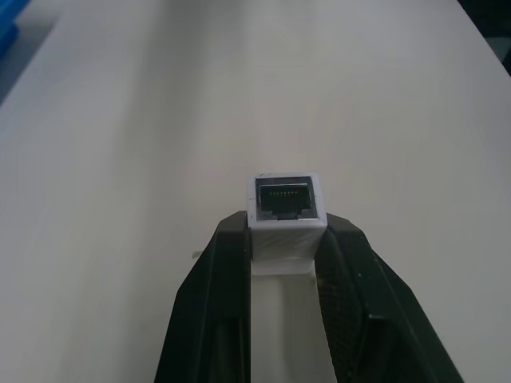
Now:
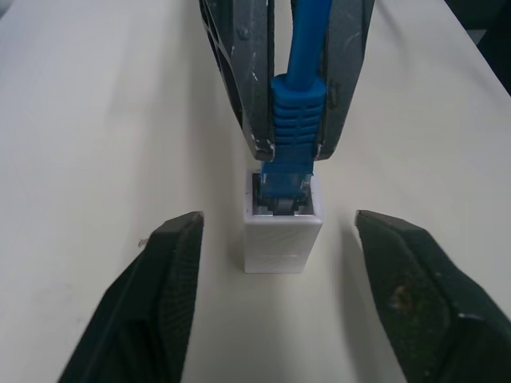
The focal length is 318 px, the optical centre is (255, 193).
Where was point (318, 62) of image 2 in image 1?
moved
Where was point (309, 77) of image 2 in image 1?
moved
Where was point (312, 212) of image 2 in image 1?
moved
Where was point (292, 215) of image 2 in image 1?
moved
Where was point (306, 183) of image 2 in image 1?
moved
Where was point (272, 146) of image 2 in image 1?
moved
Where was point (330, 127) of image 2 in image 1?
moved
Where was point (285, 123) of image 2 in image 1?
moved
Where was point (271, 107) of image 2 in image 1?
moved
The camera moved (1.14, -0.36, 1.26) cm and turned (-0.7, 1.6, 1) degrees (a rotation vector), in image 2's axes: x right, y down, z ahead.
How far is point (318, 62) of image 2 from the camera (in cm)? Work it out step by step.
Match in image 1: it moved, so can't triangulate
Depth by eye ~ 6.1 cm
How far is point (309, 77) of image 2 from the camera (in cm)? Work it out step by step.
Match in image 1: it moved, so can't triangulate
Depth by eye ~ 6.2 cm
